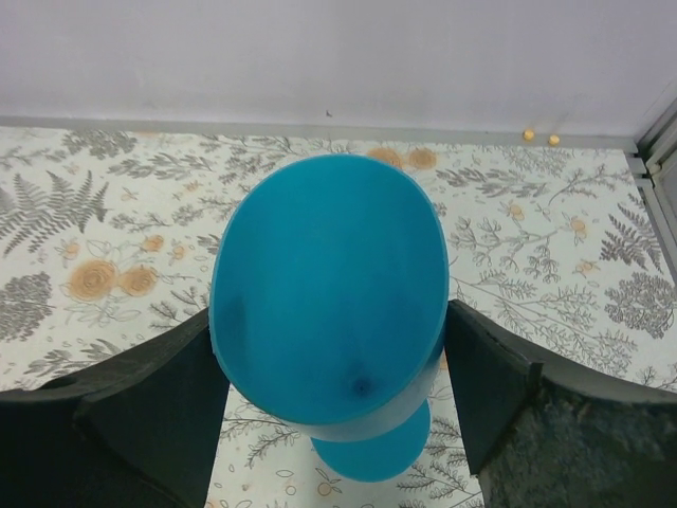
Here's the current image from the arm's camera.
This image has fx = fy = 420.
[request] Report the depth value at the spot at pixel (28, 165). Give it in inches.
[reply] 16.7 in
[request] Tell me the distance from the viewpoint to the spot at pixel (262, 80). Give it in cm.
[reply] 42.5 cm
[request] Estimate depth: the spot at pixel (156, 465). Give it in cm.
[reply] 8.3 cm
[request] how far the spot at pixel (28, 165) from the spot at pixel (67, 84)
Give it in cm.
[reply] 9.7 cm
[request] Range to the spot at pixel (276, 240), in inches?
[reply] 6.0 in
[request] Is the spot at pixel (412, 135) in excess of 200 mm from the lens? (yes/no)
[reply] yes
